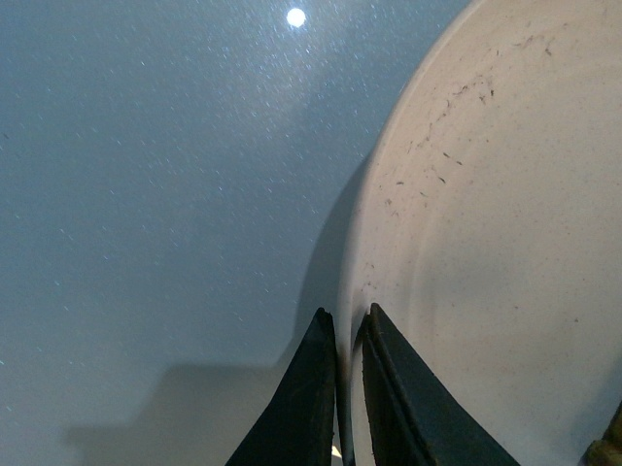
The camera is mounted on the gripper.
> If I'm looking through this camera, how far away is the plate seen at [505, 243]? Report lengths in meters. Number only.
0.114
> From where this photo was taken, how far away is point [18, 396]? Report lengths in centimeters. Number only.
12.1
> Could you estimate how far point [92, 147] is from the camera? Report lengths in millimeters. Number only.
121
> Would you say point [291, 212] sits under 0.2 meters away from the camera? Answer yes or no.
yes
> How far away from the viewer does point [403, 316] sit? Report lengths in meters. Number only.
0.108
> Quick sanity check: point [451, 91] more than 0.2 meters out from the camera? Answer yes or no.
no
